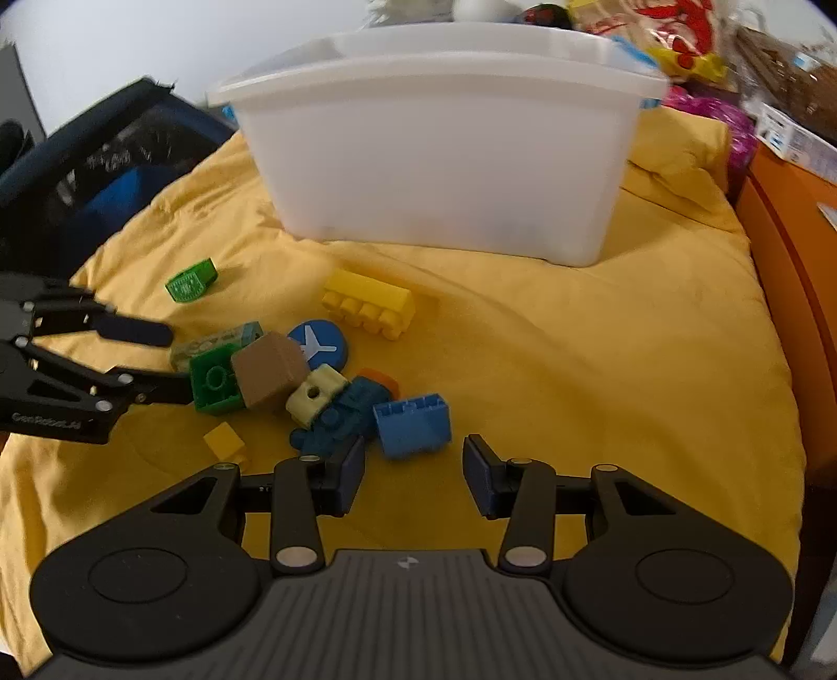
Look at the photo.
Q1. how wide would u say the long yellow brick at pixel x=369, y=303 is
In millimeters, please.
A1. Best guess: 29 millimeters.

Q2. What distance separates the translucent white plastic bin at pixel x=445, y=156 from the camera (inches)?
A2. The translucent white plastic bin at pixel x=445, y=156 sits about 8 inches away.

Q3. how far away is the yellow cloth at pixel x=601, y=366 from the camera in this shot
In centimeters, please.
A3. Its depth is about 19 centimeters.

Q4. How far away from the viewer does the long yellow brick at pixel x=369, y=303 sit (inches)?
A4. Roughly 8 inches from the viewpoint.

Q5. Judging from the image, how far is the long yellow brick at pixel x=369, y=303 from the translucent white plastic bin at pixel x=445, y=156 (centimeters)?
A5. ~9 centimeters

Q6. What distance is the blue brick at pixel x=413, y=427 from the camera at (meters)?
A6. 0.17 meters, roughly.

